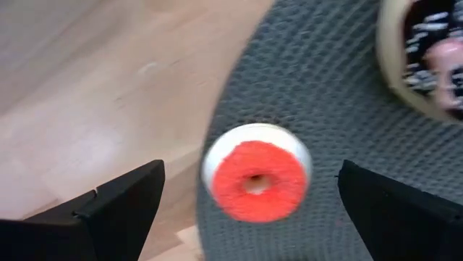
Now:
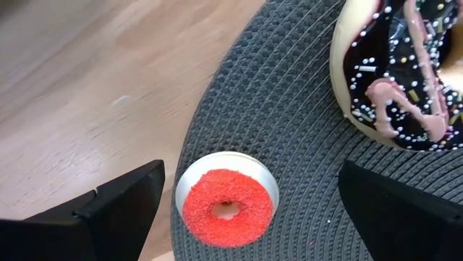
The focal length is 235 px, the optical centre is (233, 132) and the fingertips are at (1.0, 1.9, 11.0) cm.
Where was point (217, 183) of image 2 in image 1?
[249, 155]
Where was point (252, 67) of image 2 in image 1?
[290, 32]
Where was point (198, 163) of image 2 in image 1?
[228, 135]
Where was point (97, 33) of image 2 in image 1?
out of view
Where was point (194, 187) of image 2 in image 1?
[225, 159]
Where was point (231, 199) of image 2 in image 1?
[264, 172]
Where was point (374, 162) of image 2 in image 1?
[415, 139]
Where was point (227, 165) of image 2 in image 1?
[260, 137]
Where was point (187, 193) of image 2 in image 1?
[216, 165]
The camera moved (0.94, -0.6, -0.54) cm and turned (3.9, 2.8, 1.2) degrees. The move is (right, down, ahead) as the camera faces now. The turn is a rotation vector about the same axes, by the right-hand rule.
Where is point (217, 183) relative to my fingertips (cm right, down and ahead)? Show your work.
In image 1: (249, 155)
Lens distortion: small
With the camera's turn undone = (249, 155) rotated by (-3.9, -2.8, -1.2) degrees = (238, 171)
Parallax in x = 238 - 217 = 21 px
Pixels from centre = 238 - 233 = 5 px
Depth = (focal length * move right - pixels from centre * move ahead) / parallax = (235 * 0.94 - 5 * (-0.54)) / 21 = (220.9 - (-2.7)) / 21 = 223.6 / 21 = 10.6 cm
Right of the camera = (x - centre x) * depth / focal length = (217 - 233) * 10.6 / 235 = -0.7 cm
Down from the camera = (y - centre y) * depth / focal length = (183 - 132) * 10.6 / 235 = 2.3 cm
From the fingertips = (right, down, depth) - fingertips = (-0.7, 2.3, 10.6) - (1.0, 1.9, 11.0) = (-1.7, 0.4, -0.4) cm
Between the fingers? yes
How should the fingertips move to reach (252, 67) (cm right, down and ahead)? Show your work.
In image 1: (290, 32)
Lens distortion: small
With the camera's turn undone = (290, 32) rotated by (-3.9, -2.8, -1.2) degrees = (275, 50)
Parallax in x = 275 - 252 = 23 px
Pixels from centre = 275 - 233 = 42 px
Depth = (focal length * move right - pixels from centre * move ahead) / parallax = (235 * 0.94 - 42 * (-0.54)) / 23 = (220.9 - (-22.68)) / 23 = 243.58 / 23 = 10.6 cm
Right of the camera = (x - centre x) * depth / focal length = (252 - 233) * 10.6 / 235 = 0.9 cm
Down from the camera = (y - centre y) * depth / focal length = (67 - 132) * 10.6 / 235 = -2.9 cm
From the fingertips = (right, down, depth) - fingertips = (0.9, -2.9, 10.6) - (1.0, 1.9, 11.0) = (-0.1, -4.8, -0.4) cm
Between the fingers? no
